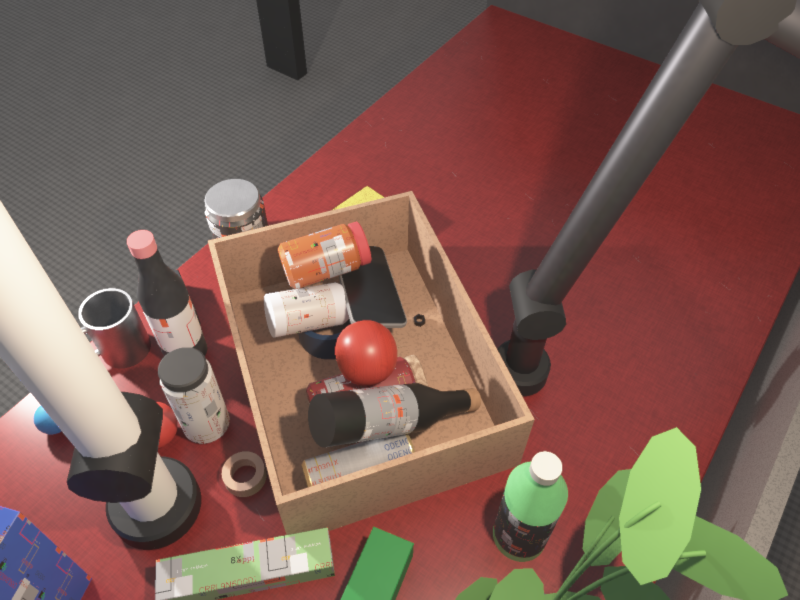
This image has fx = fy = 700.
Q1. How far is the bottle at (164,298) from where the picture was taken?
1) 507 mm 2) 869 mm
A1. 2

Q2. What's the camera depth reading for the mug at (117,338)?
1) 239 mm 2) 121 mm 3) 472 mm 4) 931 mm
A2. 4

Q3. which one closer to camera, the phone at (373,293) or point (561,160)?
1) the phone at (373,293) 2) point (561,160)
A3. 1

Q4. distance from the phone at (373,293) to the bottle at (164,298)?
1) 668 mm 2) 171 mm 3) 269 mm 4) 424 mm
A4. 3

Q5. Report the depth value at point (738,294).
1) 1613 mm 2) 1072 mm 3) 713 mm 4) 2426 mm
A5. 2

